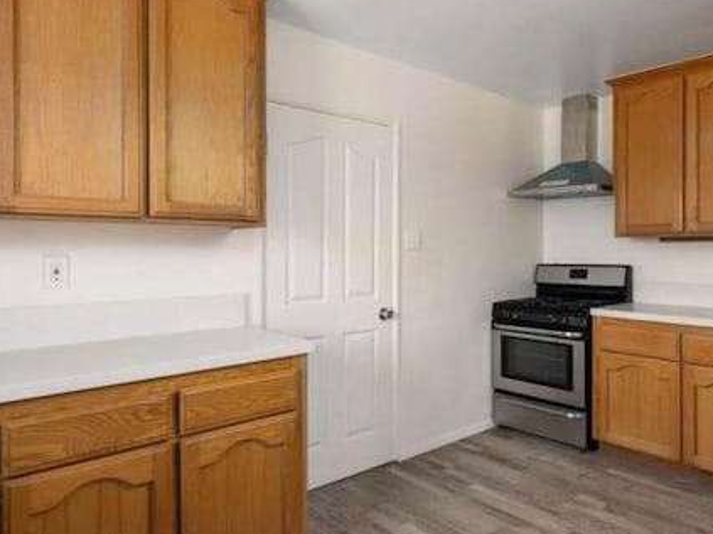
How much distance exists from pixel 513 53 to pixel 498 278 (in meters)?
1.52

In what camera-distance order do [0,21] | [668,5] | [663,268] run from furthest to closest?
[663,268] → [668,5] → [0,21]

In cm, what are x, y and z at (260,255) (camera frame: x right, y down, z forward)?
(-43, -6, 255)

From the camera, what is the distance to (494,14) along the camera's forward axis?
2.36m

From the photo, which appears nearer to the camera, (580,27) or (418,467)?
(580,27)

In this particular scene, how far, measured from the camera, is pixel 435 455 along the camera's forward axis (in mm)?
3183

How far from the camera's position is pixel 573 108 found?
3548 millimetres

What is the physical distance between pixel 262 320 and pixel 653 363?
6.99ft

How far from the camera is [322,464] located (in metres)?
2.81

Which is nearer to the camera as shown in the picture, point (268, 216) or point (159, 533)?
point (159, 533)

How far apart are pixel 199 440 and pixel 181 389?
7.1 inches

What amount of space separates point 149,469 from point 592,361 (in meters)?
2.47

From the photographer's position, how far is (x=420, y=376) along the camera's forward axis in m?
3.21

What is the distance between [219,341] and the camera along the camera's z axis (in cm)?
209

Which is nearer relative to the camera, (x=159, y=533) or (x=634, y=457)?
(x=159, y=533)

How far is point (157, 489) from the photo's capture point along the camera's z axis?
174 centimetres

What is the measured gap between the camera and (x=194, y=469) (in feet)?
5.91

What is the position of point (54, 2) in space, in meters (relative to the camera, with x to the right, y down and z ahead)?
(-0.92, -0.82, 1.79)

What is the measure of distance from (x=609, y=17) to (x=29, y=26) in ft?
7.36

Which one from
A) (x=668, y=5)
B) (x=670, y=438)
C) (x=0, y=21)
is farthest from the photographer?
(x=670, y=438)

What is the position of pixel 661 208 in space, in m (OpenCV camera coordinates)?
(1.80, -0.35, 2.94)

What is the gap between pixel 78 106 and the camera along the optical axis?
6.01 ft

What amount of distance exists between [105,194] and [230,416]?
842 millimetres
